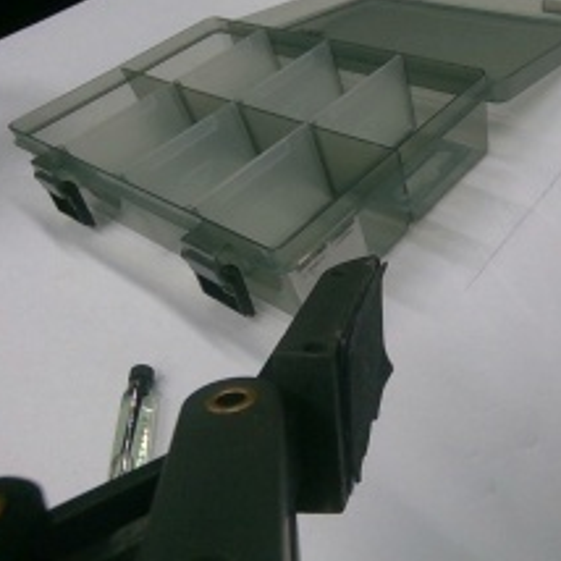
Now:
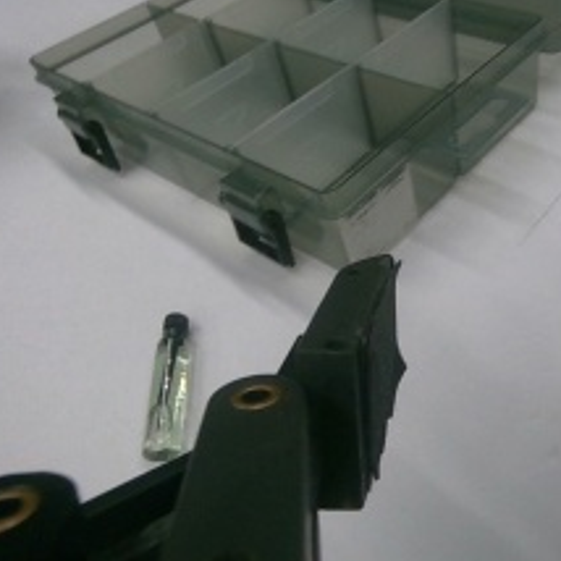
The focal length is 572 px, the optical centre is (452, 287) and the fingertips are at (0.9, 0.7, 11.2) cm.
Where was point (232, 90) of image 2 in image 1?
[197, 149]
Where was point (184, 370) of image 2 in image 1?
[147, 419]
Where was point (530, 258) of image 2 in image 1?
[477, 300]
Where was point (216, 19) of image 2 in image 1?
[184, 81]
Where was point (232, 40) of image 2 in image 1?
[200, 100]
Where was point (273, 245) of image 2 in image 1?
[234, 296]
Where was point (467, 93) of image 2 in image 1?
[416, 144]
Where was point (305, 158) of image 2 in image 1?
[265, 212]
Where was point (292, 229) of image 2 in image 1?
[251, 280]
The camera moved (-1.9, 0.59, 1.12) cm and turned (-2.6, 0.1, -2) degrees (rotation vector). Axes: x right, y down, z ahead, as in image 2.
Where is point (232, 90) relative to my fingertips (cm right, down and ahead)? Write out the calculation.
Same point in image 1: (197, 149)
Lens distortion: small
Without the rotation = (197, 149) rotated by (2.6, -0.1, 2) degrees = (198, 112)
Shift in x = 198 − 232 = -34 px
Pixels from centre = 198 − 452 = -254 px
Depth = (focal length × move right − pixels from centre × move ahead) ÷ shift = (572 × (-1.9) − (-254) × 1.12) ÷ (-34) = (-1086.8 − (-284.48)) ÷ (-34) = -802.32 ÷ (-34) = 23.6 cm
Right of the camera = (x − centre x) × depth ÷ focal length = (232 − 452) × 23.6 ÷ 572 = -9.1 cm
Down from the camera = (y − centre y) × depth ÷ focal length = (90 − 287) × 23.6 ÷ 572 = -8.1 cm
From the fingertips = (right, down, depth) − fingertips = (-9.1, -8.1, 23.6) − (0.9, 0.7, 11.2) = (-10.0, -8.8, 12.4) cm
Between the fingers? no
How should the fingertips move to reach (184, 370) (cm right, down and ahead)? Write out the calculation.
Same point in image 1: (147, 419)
Lens distortion: small
Without the rotation = (147, 419) rotated by (2.6, -0.1, 2) degrees = (145, 381)
Shift in x = 145 − 184 = -39 px
Pixels from centre = 145 − 452 = -307 px
Depth = (focal length × move right − pixels from centre × move ahead) ÷ shift = (572 × (-1.9) − (-307) × 1.12) ÷ (-39) = (-1086.8 − (-343.84)) ÷ (-39) = -742.96 ÷ (-39) = 19.1 cm
Right of the camera = (x − centre x) × depth ÷ focal length = (184 − 452) × 19.1 ÷ 572 = -8.9 cm
Down from the camera = (y − centre y) × depth ÷ focal length = (370 − 287) × 19.1 ÷ 572 = 2.8 cm
From the fingertips = (right, down, depth) − fingertips = (-8.9, 2.8, 19.1) − (0.9, 0.7, 11.2) = (-9.8, 2.1, 7.9) cm
Between the fingers? no
